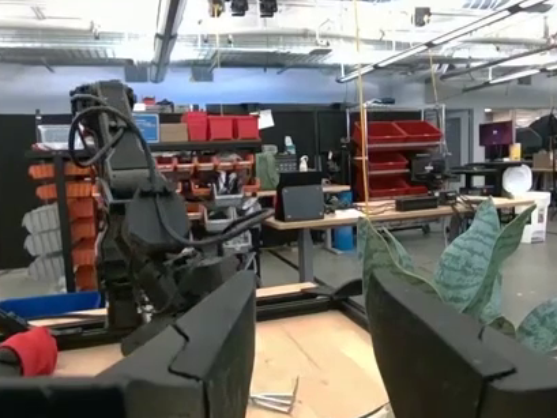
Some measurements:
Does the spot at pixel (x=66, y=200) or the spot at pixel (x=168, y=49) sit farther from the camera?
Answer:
the spot at pixel (x=168, y=49)
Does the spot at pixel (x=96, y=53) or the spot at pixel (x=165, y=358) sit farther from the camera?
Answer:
the spot at pixel (x=96, y=53)
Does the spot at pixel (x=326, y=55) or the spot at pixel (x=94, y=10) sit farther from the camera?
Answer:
the spot at pixel (x=326, y=55)
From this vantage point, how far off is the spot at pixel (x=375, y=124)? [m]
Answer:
5.12 m
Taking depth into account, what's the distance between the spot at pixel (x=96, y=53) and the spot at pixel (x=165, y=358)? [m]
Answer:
5.94 m
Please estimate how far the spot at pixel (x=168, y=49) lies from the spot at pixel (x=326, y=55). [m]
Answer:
1.89 m
